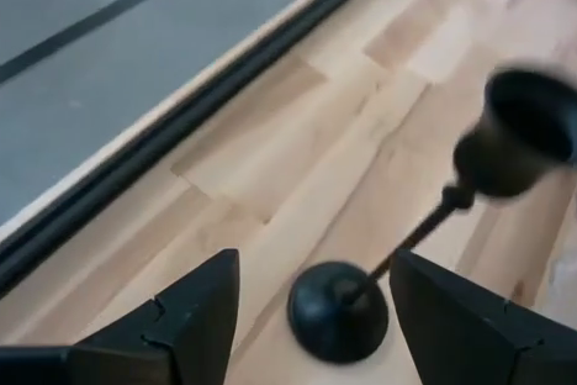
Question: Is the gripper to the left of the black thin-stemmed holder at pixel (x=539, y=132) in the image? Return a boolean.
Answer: True

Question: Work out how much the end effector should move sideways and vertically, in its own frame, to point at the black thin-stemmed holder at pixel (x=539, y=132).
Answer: Right 2.3 inches, up 1.4 inches

